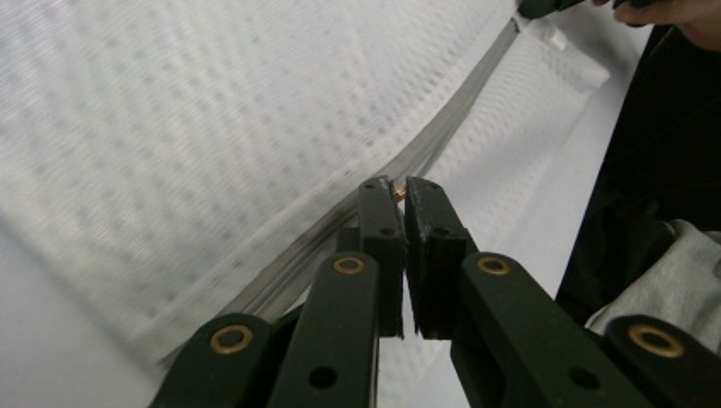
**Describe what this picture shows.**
A black gripper reaches over a white textured fabric item with a long grey zipper, lying on a white surface, while part of a hand shows in the top right corner.

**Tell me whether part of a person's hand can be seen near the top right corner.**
Yes, it can.

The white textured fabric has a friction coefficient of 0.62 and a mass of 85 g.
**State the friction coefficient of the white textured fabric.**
The friction coefficient of the white textured fabric is 0.62.

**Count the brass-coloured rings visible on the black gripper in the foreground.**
There are four brass-coloured rings.

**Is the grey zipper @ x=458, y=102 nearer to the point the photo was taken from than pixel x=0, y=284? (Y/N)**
N

